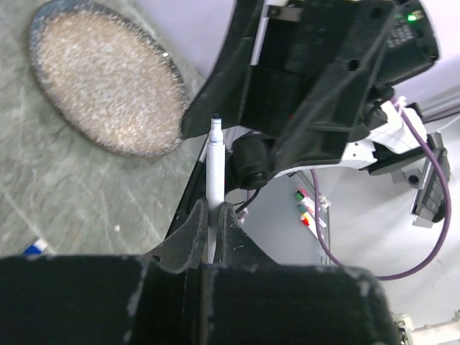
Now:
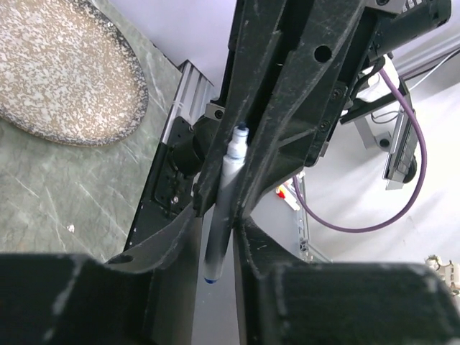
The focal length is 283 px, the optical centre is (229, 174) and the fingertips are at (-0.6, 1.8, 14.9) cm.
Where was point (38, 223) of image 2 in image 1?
[91, 220]
